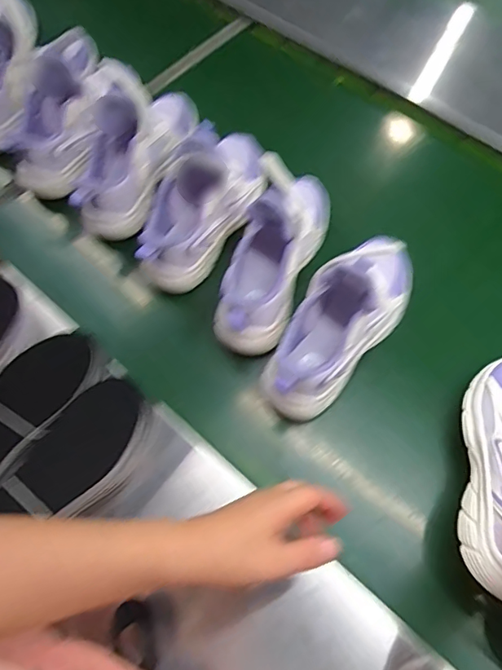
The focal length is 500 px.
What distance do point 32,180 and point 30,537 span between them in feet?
1.617

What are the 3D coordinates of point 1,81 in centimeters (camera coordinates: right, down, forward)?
(-33.7, -34.3, 66.3)

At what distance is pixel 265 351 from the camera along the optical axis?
0.581 meters

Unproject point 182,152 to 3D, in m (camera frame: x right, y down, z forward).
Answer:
(-0.078, -0.208, 0.554)

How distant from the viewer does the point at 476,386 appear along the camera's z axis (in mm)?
521

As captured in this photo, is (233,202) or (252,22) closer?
(233,202)

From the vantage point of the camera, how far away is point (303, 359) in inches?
21.78

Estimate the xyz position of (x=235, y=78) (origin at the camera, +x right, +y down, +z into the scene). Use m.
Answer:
(-0.028, -0.447, 0.833)

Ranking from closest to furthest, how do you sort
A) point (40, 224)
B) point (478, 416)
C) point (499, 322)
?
point (478, 416)
point (499, 322)
point (40, 224)

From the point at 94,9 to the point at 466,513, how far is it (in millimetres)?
997

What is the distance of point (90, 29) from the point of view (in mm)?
905

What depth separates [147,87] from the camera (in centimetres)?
77.2

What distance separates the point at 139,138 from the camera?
1.951ft

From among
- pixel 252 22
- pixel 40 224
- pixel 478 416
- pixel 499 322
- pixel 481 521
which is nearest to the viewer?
pixel 481 521

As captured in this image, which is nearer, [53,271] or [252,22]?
[53,271]

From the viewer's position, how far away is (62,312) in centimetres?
62.2

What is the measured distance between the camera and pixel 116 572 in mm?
335

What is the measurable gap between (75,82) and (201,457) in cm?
52.3

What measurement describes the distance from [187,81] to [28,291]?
461 millimetres

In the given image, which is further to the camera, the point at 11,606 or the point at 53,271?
the point at 53,271

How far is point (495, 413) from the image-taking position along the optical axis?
18.71 inches

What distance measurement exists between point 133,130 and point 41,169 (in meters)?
0.144

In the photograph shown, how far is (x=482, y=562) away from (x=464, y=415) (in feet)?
0.449
